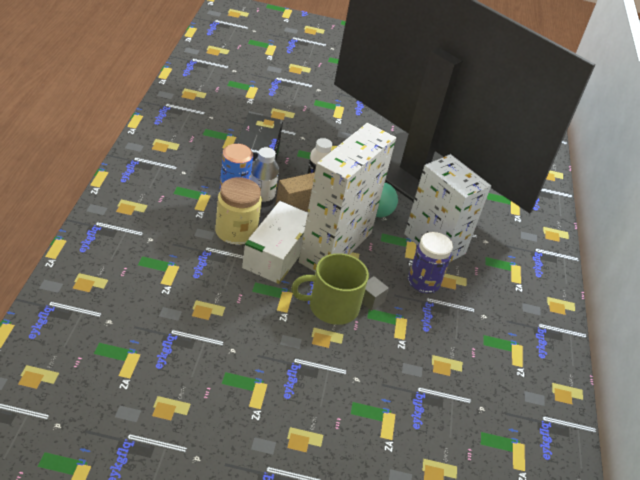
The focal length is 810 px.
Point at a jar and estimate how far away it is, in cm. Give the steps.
Position in the image: (430, 262)
Edge pixels: (420, 291), (440, 233)
Span in the image = √((440 - 420)² + (291 - 233)²) = 61 px
Real span ≈ 10.9 cm
Distance = focal length · real span / span in the image = 810 · 10.9 / 61 = 144.7 cm
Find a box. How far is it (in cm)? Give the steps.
Position in the image: (276, 243)
Edge pixels: (255, 231), (299, 251)
Span in the image = √((299 - 255)² + (251 - 231)²) = 48 px
Real span ≈ 8.7 cm
Distance = focal length · real span / span in the image = 810 · 8.7 / 48 = 146.8 cm
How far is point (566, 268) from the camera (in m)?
1.532
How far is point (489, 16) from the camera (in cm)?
140.3
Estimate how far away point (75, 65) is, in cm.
339.0
